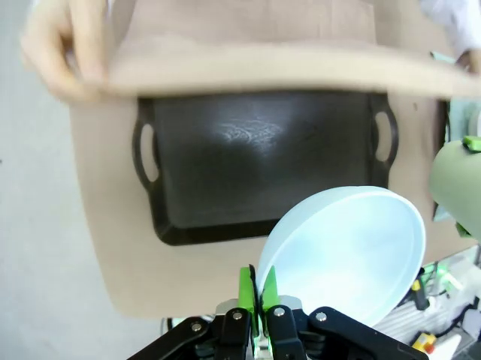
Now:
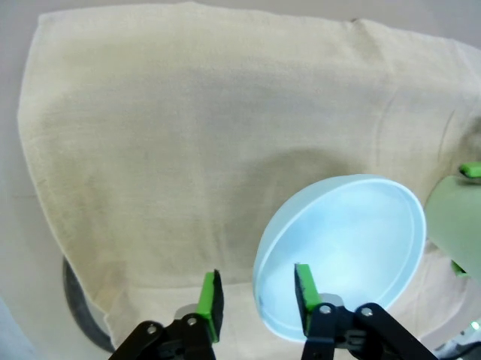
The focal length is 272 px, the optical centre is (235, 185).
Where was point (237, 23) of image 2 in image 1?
[193, 32]
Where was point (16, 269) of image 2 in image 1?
[87, 139]
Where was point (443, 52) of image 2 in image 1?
[316, 29]
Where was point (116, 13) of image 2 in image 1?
[148, 30]
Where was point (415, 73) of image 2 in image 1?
[290, 42]
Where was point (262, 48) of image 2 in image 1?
[203, 40]
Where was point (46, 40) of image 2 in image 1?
[120, 39]
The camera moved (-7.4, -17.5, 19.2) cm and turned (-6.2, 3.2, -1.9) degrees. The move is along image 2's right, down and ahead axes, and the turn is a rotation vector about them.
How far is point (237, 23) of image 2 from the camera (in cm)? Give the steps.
Match in image 1: (193, 32)
Lens distortion: too large to triangulate
Depth ~ 13.6 cm
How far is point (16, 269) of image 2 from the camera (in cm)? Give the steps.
Match in image 1: (87, 139)
Lens distortion: too large to triangulate
Depth ~ 14.7 cm
